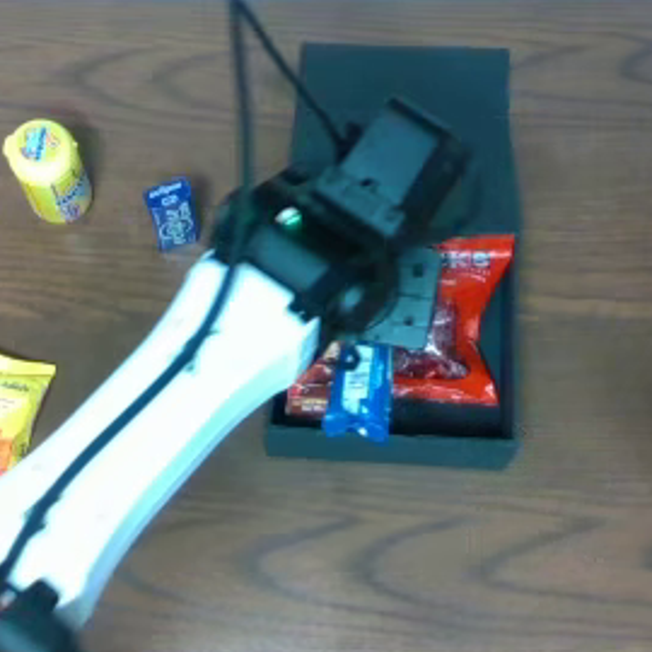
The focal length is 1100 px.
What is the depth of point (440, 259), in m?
0.684
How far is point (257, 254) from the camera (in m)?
0.513
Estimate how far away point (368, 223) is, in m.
0.568
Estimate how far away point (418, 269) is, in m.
0.687
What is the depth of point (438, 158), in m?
0.578
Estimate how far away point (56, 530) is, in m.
0.443
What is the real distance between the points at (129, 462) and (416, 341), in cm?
27.6
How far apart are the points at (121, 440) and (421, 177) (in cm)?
22.0
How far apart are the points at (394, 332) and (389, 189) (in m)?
0.145
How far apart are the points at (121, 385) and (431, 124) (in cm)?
21.2
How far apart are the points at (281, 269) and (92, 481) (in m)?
0.133
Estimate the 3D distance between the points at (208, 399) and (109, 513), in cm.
6.6
